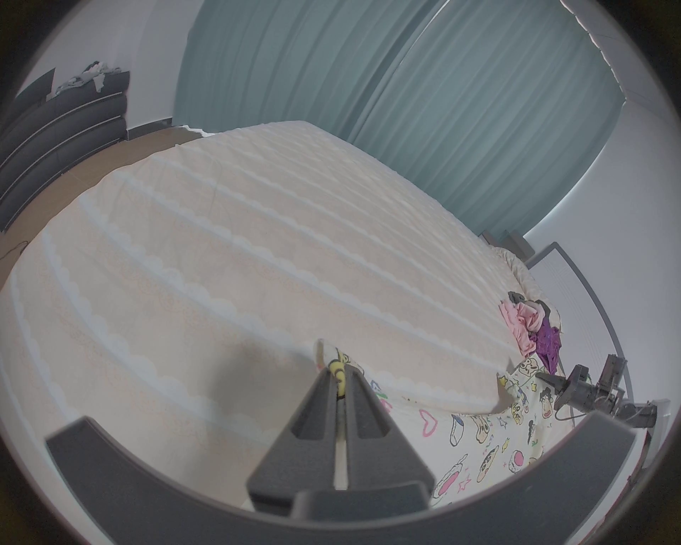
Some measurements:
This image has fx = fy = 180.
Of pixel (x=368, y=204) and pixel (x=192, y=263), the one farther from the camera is pixel (x=368, y=204).
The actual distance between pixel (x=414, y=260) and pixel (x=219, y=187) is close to 37.3 centimeters.
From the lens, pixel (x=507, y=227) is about 131.9 centimeters away.
